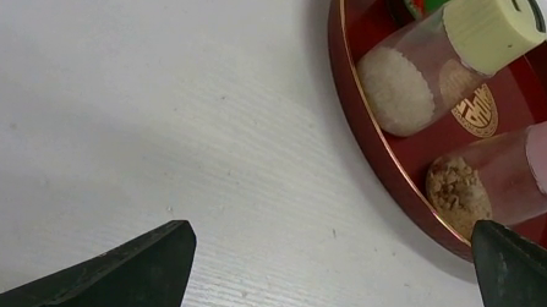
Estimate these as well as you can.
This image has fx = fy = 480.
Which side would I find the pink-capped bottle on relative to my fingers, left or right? right
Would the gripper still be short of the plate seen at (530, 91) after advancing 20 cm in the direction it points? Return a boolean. True
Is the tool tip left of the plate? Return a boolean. True
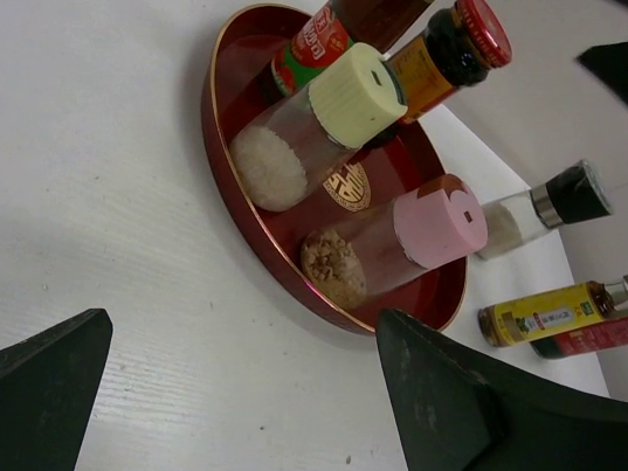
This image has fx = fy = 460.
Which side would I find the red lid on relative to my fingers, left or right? right
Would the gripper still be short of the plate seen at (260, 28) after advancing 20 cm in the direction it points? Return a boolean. True
